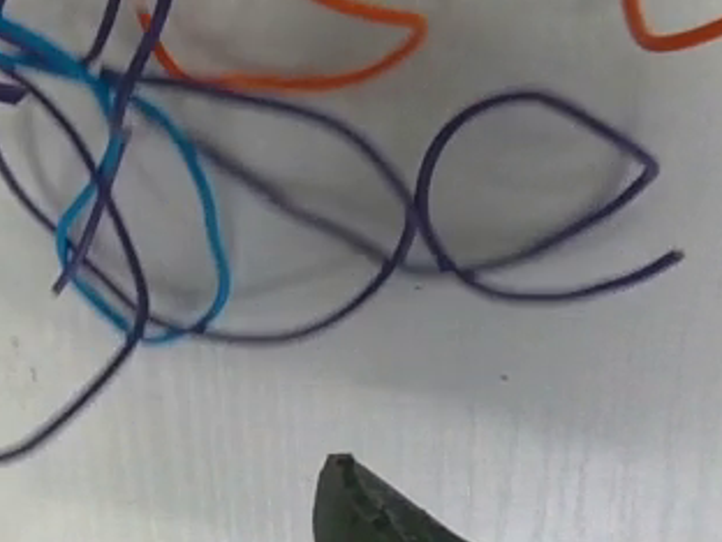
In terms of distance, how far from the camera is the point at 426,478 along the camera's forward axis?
179 mm

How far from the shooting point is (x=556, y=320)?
164 millimetres

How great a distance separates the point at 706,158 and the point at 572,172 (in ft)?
0.057

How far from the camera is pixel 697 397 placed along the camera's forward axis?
0.539 feet

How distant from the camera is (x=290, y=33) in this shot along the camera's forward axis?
15.5 centimetres

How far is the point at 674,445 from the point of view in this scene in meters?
0.168

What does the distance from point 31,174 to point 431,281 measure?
0.072 m

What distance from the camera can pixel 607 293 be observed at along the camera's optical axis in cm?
16.1

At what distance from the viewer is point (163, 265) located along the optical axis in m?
0.173

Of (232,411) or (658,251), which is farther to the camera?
(232,411)

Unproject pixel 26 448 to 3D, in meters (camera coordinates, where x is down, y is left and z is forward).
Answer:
(0.036, 0.069, 0.194)

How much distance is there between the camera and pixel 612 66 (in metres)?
0.149

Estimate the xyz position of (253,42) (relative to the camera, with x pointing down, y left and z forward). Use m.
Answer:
(-0.035, 0.018, 0.156)

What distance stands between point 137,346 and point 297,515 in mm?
44

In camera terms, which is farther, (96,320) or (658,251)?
(96,320)

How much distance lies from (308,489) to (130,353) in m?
0.042

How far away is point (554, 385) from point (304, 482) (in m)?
0.048

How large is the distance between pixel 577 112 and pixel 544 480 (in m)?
0.062

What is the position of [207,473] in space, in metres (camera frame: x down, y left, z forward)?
(0.039, 0.030, 0.188)

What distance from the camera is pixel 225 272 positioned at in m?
0.171
